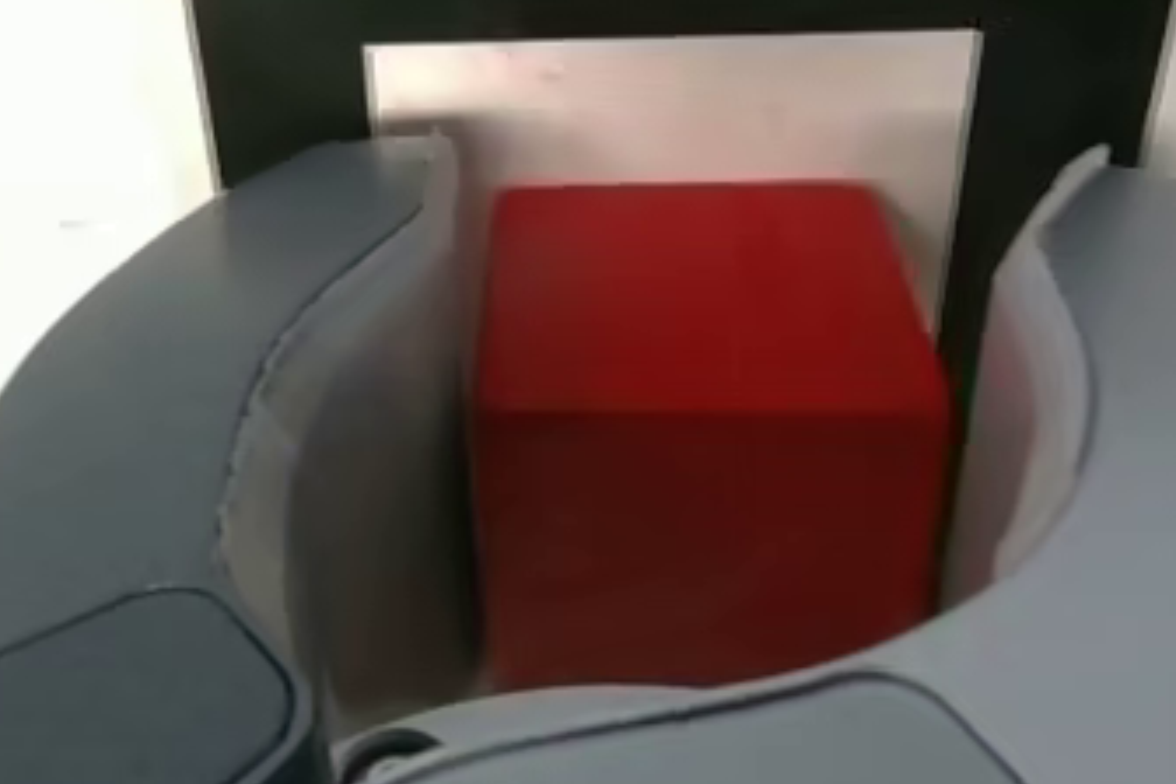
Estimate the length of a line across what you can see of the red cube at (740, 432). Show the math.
Real size ≈ 3.9 cm
Opposite edges: (474, 438), (946, 429)
Size in the image = sqrt((946 - 474)^2 + (438 - 429)^2) = 472 px
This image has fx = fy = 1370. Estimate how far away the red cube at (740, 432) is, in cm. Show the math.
Depth = focal length * real size / size in the image = 1370 * 3.9 / 472 = 11.3 cm
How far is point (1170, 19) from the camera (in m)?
0.133
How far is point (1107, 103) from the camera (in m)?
0.138
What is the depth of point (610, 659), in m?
0.127
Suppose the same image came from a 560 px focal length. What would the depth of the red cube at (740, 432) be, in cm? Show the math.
Depth = focal length * real size / size in the image = 560 * 3.9 / 472 = 4.6 cm
